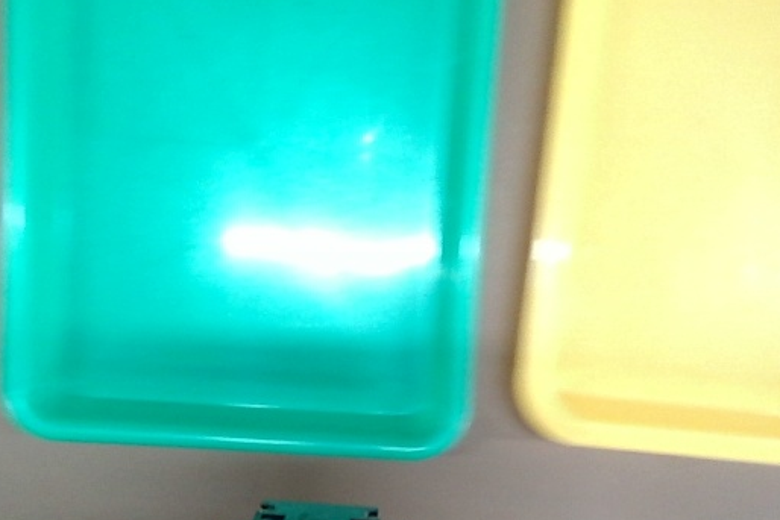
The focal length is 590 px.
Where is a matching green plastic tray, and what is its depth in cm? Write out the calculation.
Pixel: (243, 167)
Opposite edges: (4, 211), (480, 220)
Size in the image = √((480 - 4)² + (220 - 211)²) = 476 px
Real size ≈ 25.0 cm
Distance from the camera = focal length × real size / size in the image = 590 × 25.0 / 476 = 31.0 cm
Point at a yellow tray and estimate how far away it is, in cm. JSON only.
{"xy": [679, 334], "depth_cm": 34.5}
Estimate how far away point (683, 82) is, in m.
0.33
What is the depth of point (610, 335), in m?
0.34
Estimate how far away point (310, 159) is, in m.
0.33
